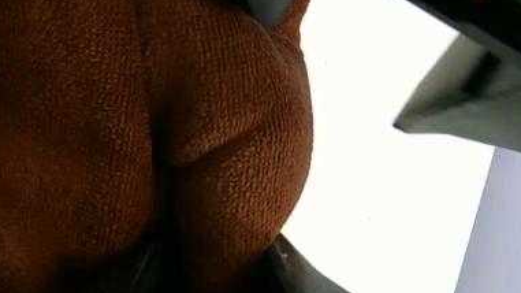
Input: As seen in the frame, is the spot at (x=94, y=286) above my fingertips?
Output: no
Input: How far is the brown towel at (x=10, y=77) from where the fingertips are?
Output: approx. 74 millimetres
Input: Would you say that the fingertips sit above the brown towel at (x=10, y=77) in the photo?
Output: no
